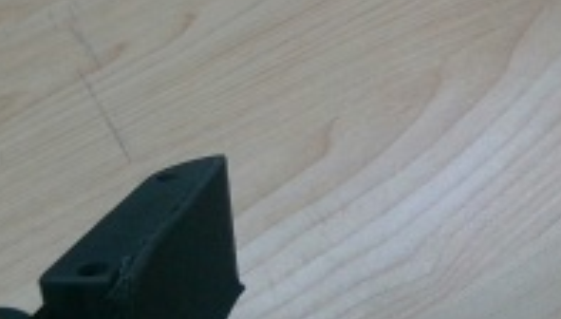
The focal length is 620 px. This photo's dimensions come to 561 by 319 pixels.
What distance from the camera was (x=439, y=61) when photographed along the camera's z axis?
24.6cm

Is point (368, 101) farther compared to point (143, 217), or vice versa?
point (368, 101)

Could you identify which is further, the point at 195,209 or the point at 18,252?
the point at 18,252

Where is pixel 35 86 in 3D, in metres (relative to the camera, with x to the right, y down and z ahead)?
(-0.098, -0.029, 0.280)

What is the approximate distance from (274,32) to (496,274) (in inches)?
5.77

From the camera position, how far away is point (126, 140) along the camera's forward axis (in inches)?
9.85

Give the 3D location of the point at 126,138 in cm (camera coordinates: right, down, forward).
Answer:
(-5.7, -0.8, 25.1)

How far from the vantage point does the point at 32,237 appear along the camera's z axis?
0.23 m

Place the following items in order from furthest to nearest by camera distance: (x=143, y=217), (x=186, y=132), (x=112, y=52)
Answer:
1. (x=112, y=52)
2. (x=186, y=132)
3. (x=143, y=217)

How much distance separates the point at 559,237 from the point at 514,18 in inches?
4.36

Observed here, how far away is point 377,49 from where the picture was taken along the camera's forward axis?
257mm

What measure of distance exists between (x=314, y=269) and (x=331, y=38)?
11.1 centimetres

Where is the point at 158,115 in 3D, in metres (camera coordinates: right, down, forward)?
(-0.046, -0.017, 0.256)

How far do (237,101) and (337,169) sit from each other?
5.5 cm

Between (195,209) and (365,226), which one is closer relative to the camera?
(195,209)

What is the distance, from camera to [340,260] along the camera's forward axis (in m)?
0.20

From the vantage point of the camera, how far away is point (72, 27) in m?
0.30

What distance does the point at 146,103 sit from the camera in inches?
10.29

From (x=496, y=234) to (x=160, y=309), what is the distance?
140 millimetres

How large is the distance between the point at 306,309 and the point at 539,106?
11.6 cm

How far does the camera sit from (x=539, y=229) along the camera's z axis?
18.9 centimetres

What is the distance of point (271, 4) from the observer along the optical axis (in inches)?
11.34

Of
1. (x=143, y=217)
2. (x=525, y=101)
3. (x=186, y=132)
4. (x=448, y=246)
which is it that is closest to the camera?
(x=143, y=217)
